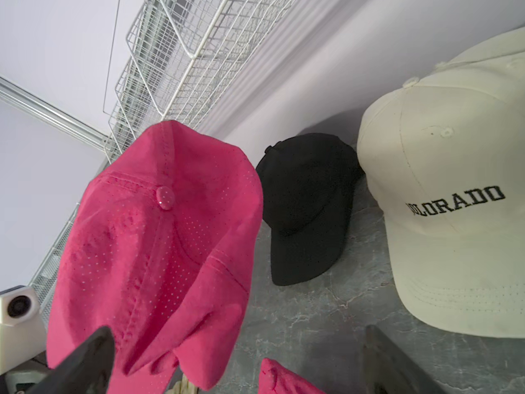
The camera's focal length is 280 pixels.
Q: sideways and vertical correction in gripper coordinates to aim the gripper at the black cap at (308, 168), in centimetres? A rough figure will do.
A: 11 centimetres to the right; 8 centimetres down
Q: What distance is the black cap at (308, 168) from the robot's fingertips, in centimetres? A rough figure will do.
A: 35 centimetres
